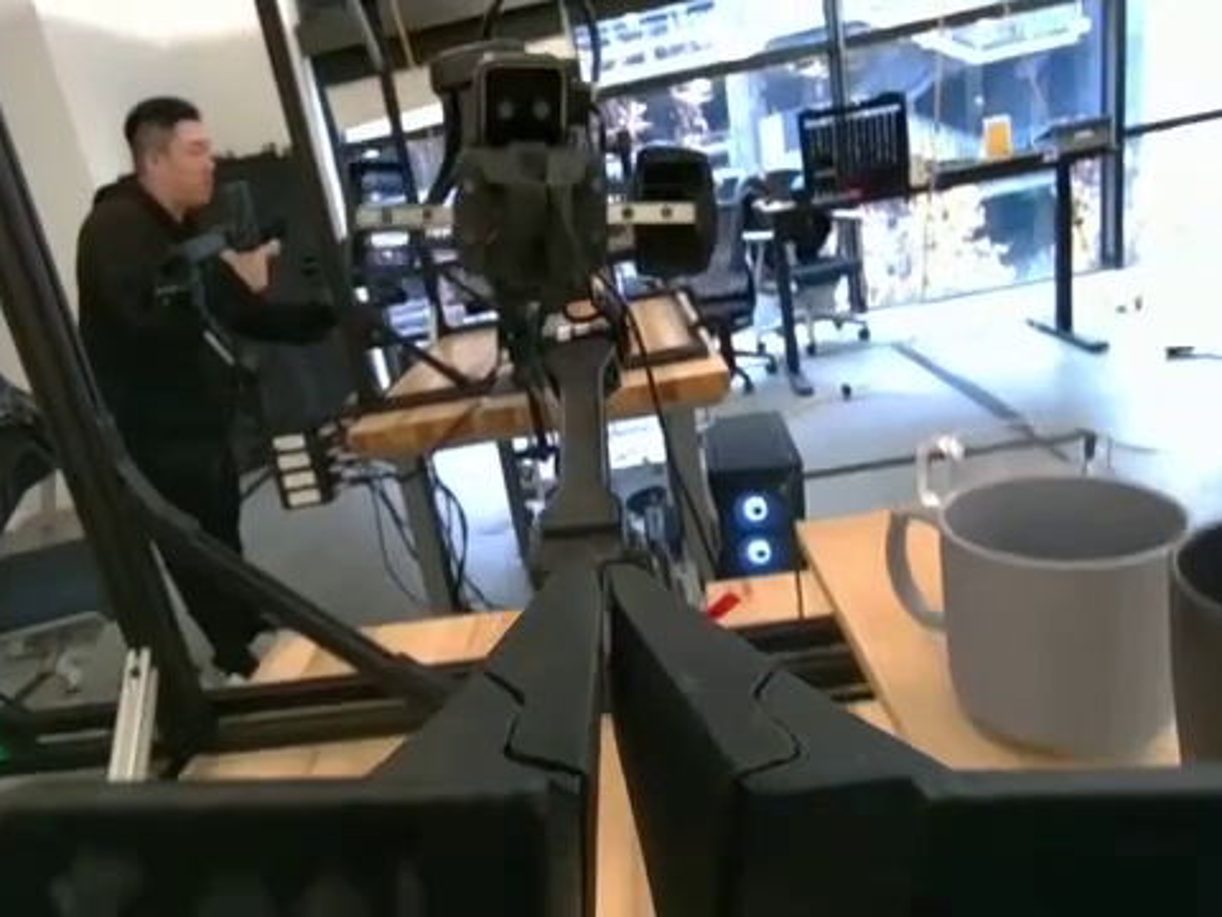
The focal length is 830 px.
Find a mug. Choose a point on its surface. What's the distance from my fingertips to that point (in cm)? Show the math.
Where the fingertips would meet: pixel (620, 595), depth ~ 10.9 cm
Mug: pixel (1057, 538), depth ~ 35.3 cm
Forward = object depth - fingertip depth = 35.3 - 10.9 = 24.4 cm
Right of the fingertips ~ 21.2 cm
Down from the fingertips ~ 1.8 cm
Total distance = sqrt(forward**2 + right**2 + down**2) = sqrt(24.4**2 + 21.2**2 + 1.8**2) = 32.4 cm
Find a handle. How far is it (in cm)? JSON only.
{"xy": [897, 576], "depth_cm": 41.1}
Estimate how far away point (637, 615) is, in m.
0.09
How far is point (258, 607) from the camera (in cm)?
64.2
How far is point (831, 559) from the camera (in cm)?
51.4
